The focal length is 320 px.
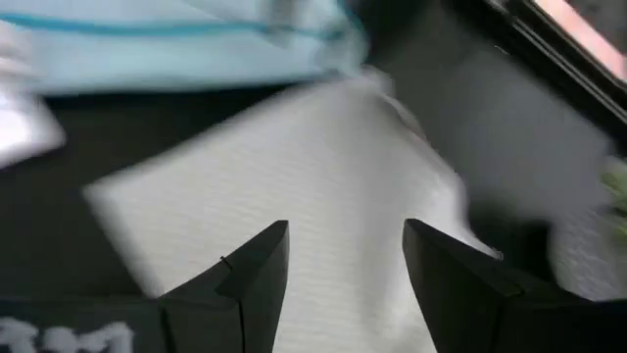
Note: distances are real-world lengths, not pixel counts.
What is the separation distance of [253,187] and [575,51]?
45.0 cm

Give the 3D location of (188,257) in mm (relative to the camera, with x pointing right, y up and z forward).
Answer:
(-63, -40, 159)

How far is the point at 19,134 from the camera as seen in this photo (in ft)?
0.445

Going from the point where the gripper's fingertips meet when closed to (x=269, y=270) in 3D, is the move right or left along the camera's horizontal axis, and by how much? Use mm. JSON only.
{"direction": "left", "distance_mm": 21}

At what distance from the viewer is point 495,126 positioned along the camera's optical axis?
310mm

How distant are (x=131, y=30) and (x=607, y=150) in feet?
1.710

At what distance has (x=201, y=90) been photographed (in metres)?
0.189

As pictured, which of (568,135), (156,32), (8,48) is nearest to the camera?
(8,48)

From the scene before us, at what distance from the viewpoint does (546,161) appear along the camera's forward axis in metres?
0.332

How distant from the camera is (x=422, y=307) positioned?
0.299 ft

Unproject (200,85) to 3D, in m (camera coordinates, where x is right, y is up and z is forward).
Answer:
(-0.067, 0.054, 0.186)

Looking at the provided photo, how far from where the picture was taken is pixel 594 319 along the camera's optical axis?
41 millimetres

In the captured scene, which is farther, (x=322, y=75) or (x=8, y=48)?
(x=322, y=75)

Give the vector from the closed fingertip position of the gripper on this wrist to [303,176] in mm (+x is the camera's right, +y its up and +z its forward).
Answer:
(-18, 19, 94)

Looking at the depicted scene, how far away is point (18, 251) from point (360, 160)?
188 mm

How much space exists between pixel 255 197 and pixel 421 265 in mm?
116

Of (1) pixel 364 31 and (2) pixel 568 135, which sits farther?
(2) pixel 568 135

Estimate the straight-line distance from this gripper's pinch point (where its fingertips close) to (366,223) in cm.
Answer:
10.9

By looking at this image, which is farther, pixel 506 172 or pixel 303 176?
pixel 506 172

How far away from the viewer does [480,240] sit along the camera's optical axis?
0.846 feet

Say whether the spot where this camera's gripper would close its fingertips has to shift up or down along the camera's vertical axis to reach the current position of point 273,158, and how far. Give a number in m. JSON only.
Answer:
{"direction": "up", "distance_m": 0.030}

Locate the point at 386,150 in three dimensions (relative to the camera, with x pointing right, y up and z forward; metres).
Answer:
(0.054, 0.020, 0.239)

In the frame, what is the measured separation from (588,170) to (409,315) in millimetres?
314

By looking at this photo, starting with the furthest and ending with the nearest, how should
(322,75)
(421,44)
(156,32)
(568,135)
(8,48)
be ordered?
(568,135)
(421,44)
(322,75)
(156,32)
(8,48)

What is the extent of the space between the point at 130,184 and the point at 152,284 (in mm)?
51

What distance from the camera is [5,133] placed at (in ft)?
0.439

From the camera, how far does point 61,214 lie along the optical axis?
5.63 inches
